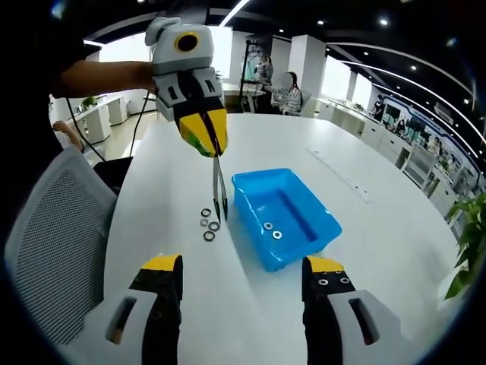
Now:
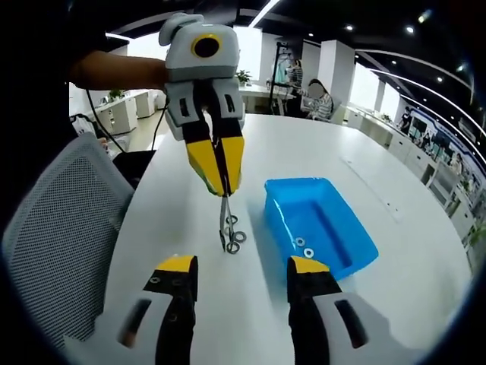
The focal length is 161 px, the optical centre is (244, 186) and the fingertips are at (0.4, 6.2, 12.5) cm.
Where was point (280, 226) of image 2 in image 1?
[249, 214]
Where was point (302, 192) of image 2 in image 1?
[268, 183]
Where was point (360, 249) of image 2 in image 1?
[325, 227]
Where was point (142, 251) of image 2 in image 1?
[130, 252]
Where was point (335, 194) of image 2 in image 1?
[297, 181]
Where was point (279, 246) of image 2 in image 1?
[249, 232]
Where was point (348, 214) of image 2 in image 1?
[311, 197]
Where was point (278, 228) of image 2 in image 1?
[247, 216]
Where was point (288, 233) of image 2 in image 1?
[256, 219]
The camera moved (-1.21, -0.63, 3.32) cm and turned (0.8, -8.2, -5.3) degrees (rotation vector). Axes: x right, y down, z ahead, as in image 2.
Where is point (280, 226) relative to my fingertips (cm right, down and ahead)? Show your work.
Same point in image 1: (249, 214)
Lens distortion: too large to triangulate
Depth by eye ≈ 19.8 cm
Right of the camera ≈ 4.7 cm
Down from the camera ≈ 5.2 cm
Offset = (right, down, depth) - fingertips = (4.7, 5.2, 19.8) - (0.4, 6.2, 12.5) = (4.3, -1.0, 7.3) cm
Between the fingers? no
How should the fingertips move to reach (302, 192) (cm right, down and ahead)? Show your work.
Same point in image 1: (268, 183)
Lens distortion: too large to triangulate
Depth by eye ≈ 27.0 cm
Right of the camera ≈ 10.3 cm
Down from the camera ≈ 1.2 cm
Offset = (right, down, depth) - fingertips = (10.3, 1.2, 27.0) - (0.4, 6.2, 12.5) = (9.9, -5.0, 14.5) cm
Between the fingers? no
